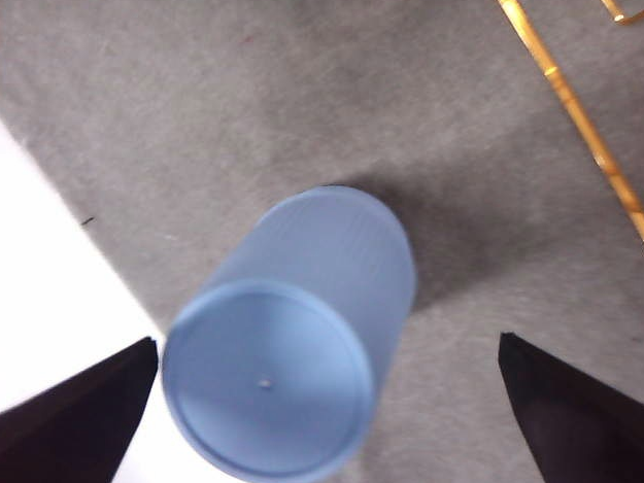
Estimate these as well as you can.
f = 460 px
**Which has the larger depth value, the cupholder at (309, 271) or point (319, 185)?**
point (319, 185)

**i need the depth for point (429, 319)
Report lengths in millimeters.**
259 millimetres

**How far would I have to move to get from point (382, 35) to point (429, 319) in a straight line (millimeters)?**
154 millimetres

**Quick sanity check: point (382, 35) more than 110 millimetres out from the camera? (Y/N)**
Y

**the depth at point (281, 131) (millimeters)?**
254 millimetres

**The cupholder at (309, 271) and point (10, 202): distance (millimeters)?**
244 millimetres

